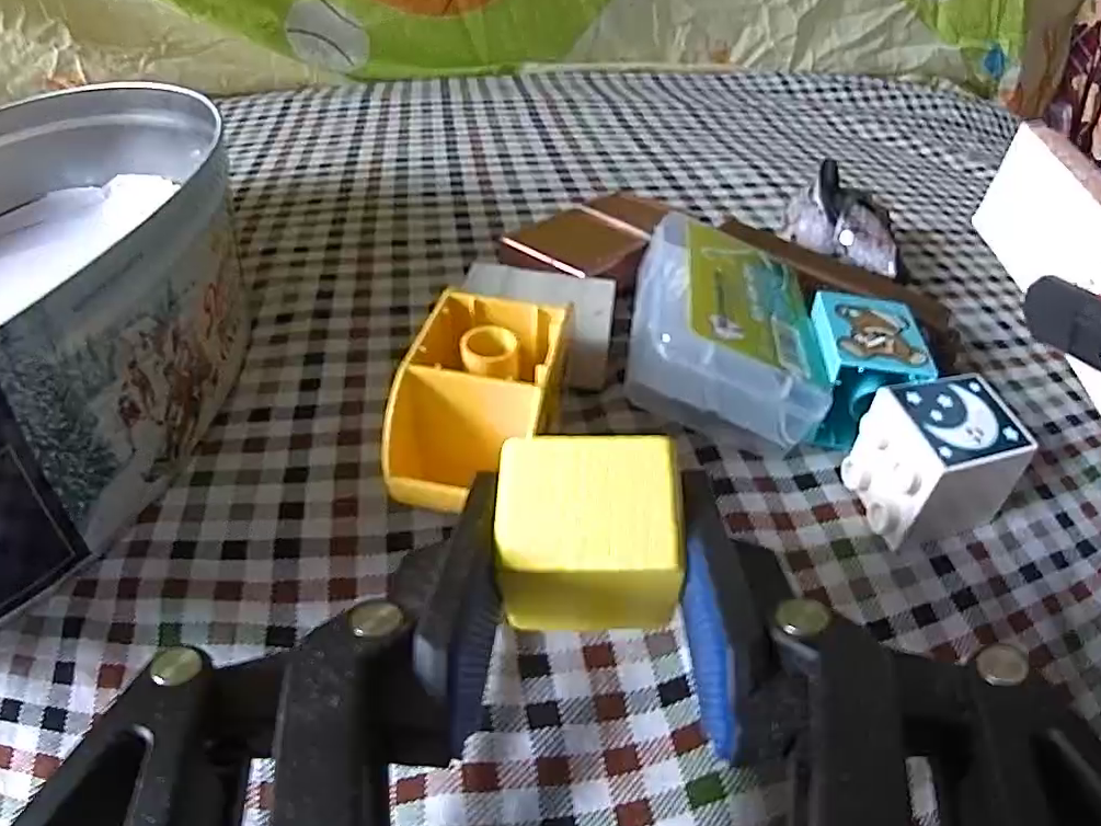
1. Check which of the white cube @ 939,456 and the yellow block @ 586,525 is farther from the camera.
The white cube
2. For a two-finger grasp, how wide is the yellow block @ 586,525? Round it.
3 cm
